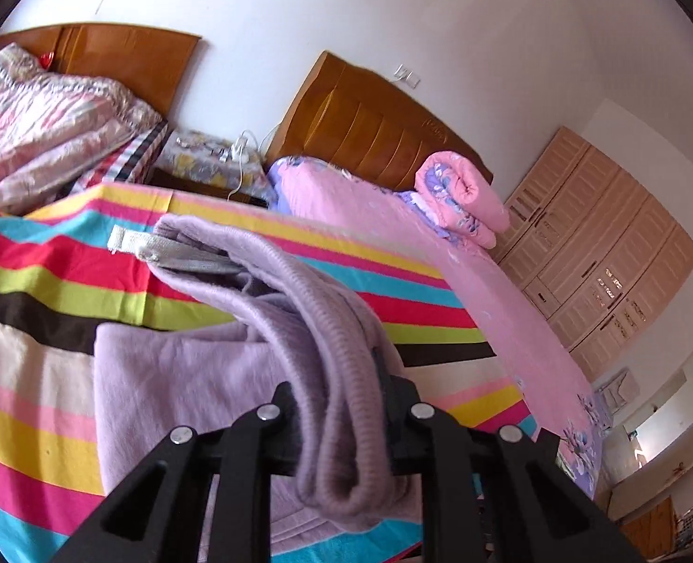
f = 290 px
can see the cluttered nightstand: yes
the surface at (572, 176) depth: 203.1 cm
